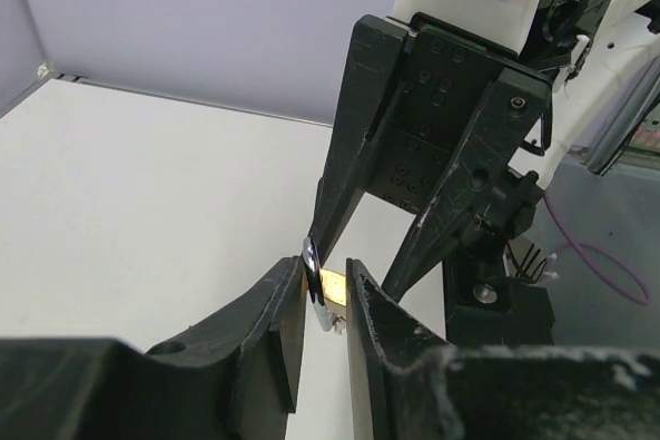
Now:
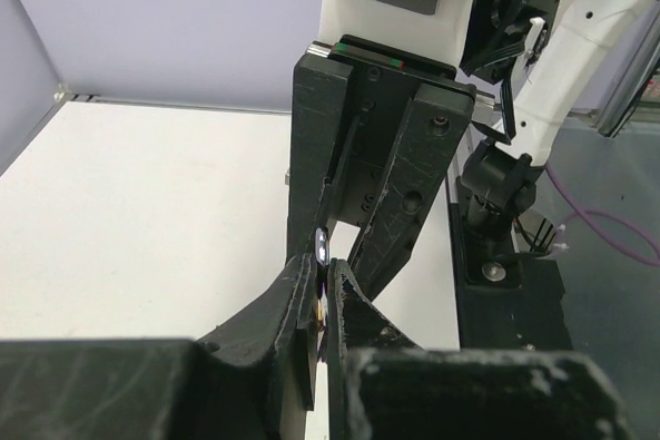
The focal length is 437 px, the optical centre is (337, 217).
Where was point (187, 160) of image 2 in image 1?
[174, 152]
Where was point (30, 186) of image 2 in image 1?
out of view
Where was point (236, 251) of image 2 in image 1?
[218, 248]
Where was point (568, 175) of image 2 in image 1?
[559, 207]
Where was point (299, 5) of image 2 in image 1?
[308, 9]
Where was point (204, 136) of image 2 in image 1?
[194, 130]
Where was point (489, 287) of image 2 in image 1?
[479, 309]
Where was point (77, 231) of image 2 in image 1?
[45, 210]
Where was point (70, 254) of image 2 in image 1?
[35, 234]
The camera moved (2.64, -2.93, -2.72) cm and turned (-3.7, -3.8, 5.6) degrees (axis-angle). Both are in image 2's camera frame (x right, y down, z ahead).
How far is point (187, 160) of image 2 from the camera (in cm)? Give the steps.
Same point in image 1: (174, 152)
Lens distortion: small
Corrected for the turn = (174, 152) rotated by (3.7, 3.8, -5.6) degrees = (198, 139)
Disparity in y = 139 − 160 = -21 px
Pixels from centre = 139 − 217 = -78 px
Depth = (focal length × move down − pixels from centre × move ahead) / disparity = (437 × (-2.93) − (-78) × (-2.72)) / (-21) = (-1280.41 − 212.16) / (-21) = -1492.57 / (-21) = 71.1 cm
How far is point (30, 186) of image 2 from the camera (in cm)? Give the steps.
Same point in image 1: out of view, so can't triangulate
Estimated depth ≈ 66.2 cm
